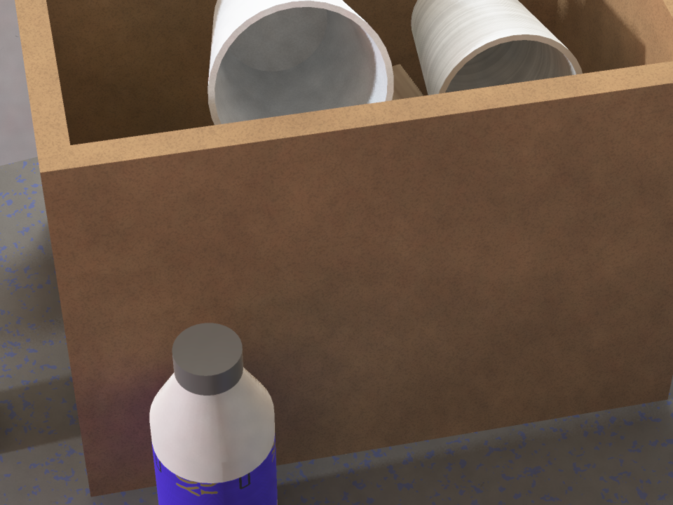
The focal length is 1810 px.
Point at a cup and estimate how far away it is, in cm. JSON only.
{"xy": [293, 59], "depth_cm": 90.2}
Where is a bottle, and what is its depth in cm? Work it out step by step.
Position in the image: (213, 426)
Edge pixels: (149, 416), (273, 412)
Span in pixels = sqrt((273 - 149)**2 + (416 - 412)**2) = 124 px
True span ~ 5.5 cm
Distance from the camera = focal length * true span / span in pixels = 1810 * 5.5 / 124 = 80.3 cm
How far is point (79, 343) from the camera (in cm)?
81.5
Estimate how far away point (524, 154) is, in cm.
79.0
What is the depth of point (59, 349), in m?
0.963
